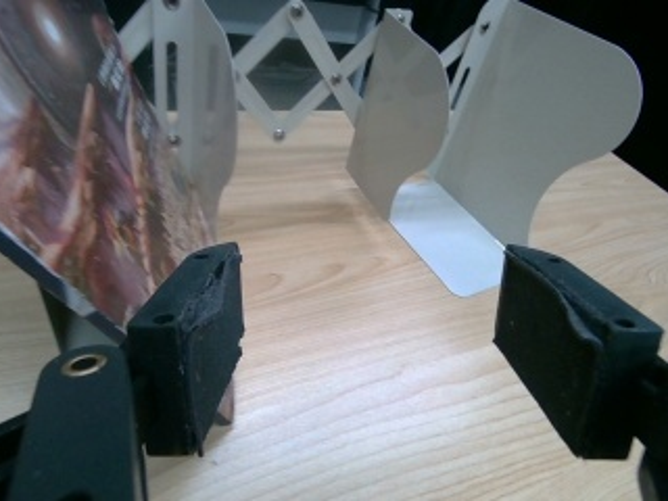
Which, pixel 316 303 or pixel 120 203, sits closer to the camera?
pixel 120 203

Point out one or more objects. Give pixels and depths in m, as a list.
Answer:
- book (42,147): 0.148 m

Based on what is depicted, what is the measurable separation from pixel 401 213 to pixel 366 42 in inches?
5.71

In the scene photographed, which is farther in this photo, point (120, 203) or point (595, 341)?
point (120, 203)

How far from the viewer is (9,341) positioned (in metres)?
0.240

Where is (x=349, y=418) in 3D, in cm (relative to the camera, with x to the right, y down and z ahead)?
(0.9, 9.4, 25.2)

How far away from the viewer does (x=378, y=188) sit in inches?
14.20

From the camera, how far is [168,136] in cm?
30.6

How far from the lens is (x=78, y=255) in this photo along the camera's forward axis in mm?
145

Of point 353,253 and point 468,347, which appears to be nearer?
point 468,347

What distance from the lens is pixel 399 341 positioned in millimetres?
299

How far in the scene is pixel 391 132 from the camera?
0.331 m

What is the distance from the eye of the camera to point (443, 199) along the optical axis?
0.433 m

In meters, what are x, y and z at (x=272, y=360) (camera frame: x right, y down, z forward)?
(-0.037, 0.065, 0.268)

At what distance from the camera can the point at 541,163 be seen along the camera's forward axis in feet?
1.153

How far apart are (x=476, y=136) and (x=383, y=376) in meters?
0.234

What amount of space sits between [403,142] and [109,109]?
0.616ft

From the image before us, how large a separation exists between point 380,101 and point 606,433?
0.297 meters
